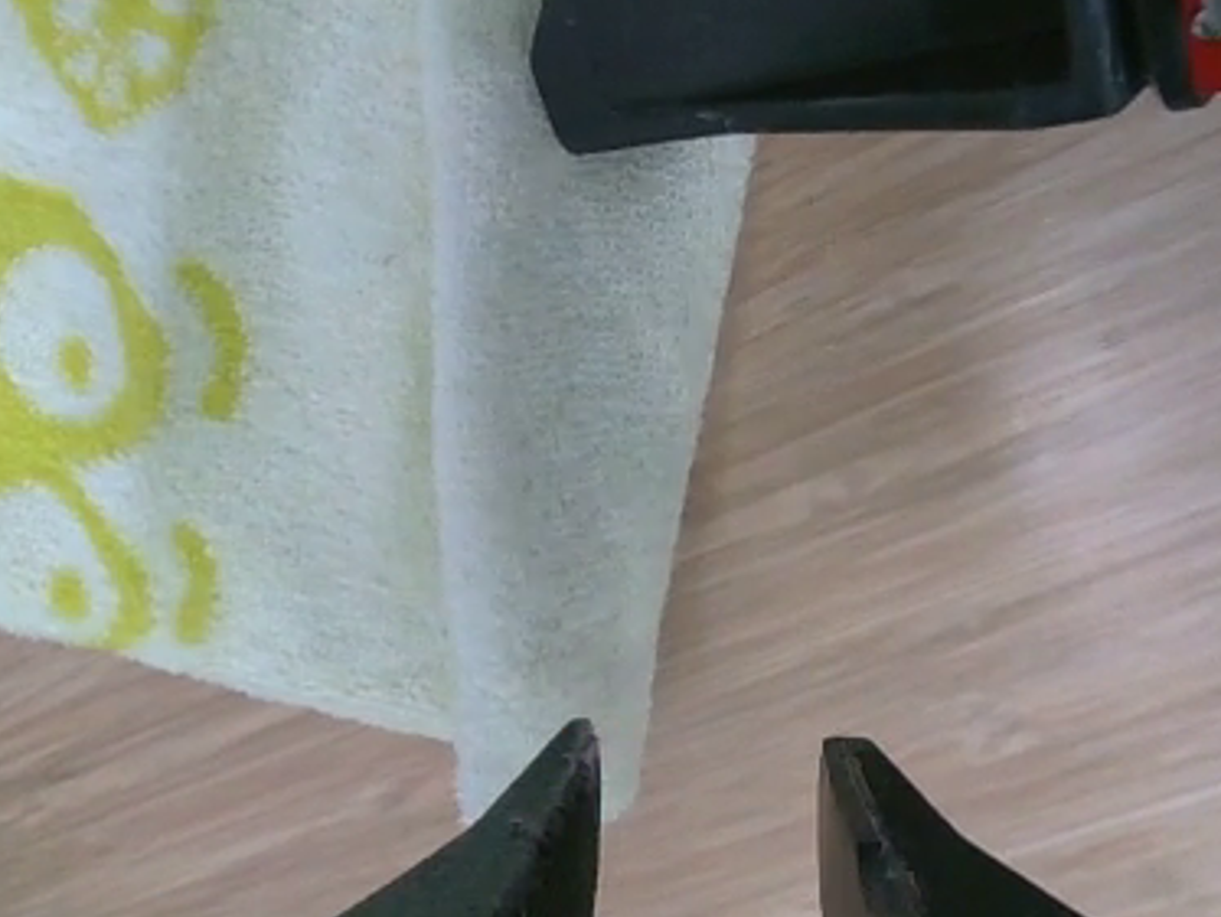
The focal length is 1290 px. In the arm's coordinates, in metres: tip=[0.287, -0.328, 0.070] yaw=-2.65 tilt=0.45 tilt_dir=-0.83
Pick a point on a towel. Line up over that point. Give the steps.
Towel: at (174, 311)
Spot straight below the gripper: (764, 568)
Error right in the picture ~ -0.080 m
Error up in the picture ~ 0.041 m
Picture right, in the arm's axes = (cos(yaw), sin(yaw)) = (cos(-2.65), sin(-2.65)) = (-0.882, -0.472)
Picture up, in the arm's axes = (-sin(yaw), cos(yaw)) = (0.472, -0.882)
Move = error right * picture right + error up * picture up = -0.080 * (-0.882, -0.472) + 0.041 * (0.472, -0.882) = (0.090, 0.002) m
Goal = tip + move = (0.287, -0.328) + (0.090, 0.002) = (0.377, -0.326) m
Distance to move = sqrt(0.090**2 + 0.002**2) = 0.090 m
Lined up to begin with (within 0.02 m)? 0.090 >= 0.02, so no
